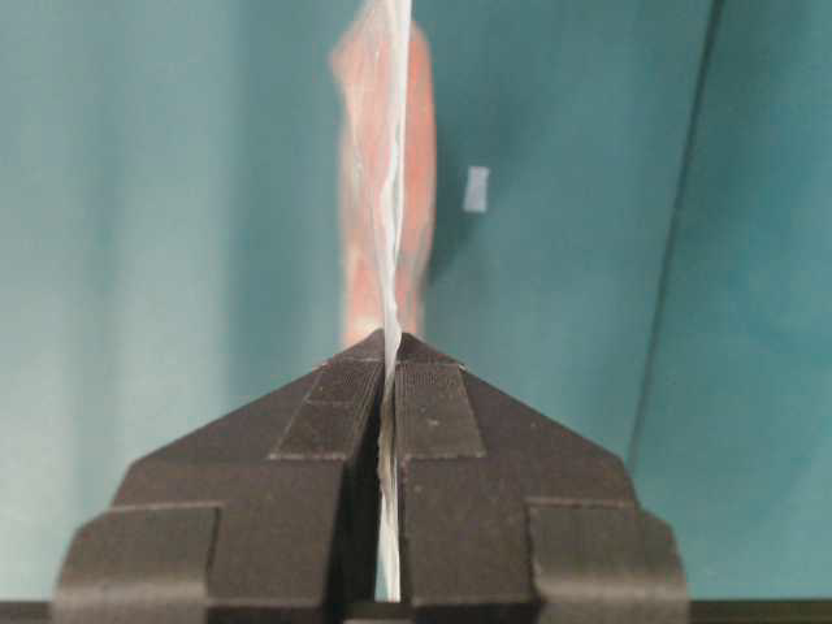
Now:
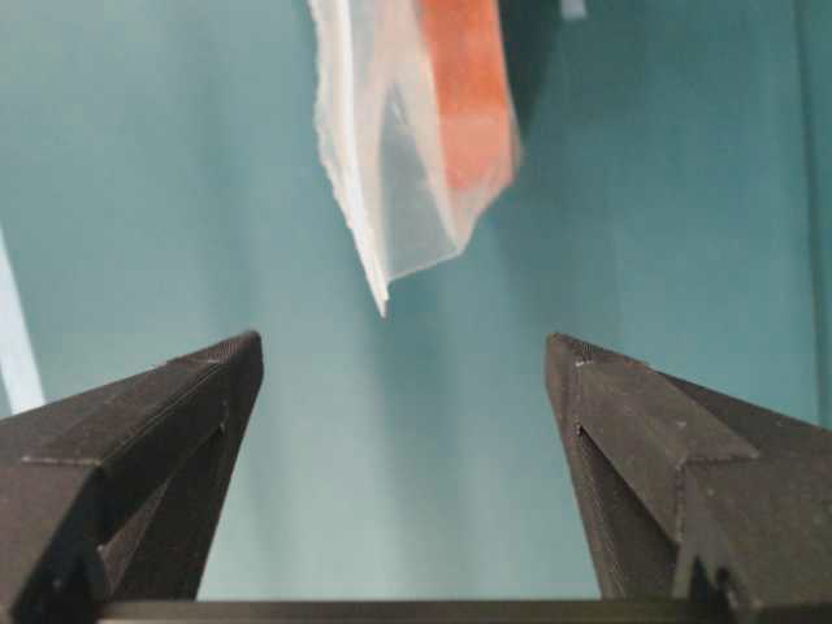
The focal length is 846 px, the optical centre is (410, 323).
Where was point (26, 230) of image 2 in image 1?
out of view
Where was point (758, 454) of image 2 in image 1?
on the gripper
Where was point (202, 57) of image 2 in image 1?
[111, 173]
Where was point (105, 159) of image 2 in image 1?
out of view
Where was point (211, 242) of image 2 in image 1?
[88, 347]
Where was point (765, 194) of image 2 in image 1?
[618, 397]
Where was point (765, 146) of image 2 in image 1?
[628, 357]
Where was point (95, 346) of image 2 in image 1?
out of view
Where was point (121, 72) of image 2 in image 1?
[21, 169]
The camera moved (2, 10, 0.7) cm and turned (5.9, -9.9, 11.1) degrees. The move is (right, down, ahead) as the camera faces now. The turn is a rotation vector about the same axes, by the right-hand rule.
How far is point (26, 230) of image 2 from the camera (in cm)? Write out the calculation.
Same point in image 1: out of view, so can't triangulate
Estimated depth ≈ 35.5 cm
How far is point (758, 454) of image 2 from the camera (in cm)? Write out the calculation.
Same point in image 1: it moves with the camera, so can't triangulate
Estimated depth ≈ 9.1 cm
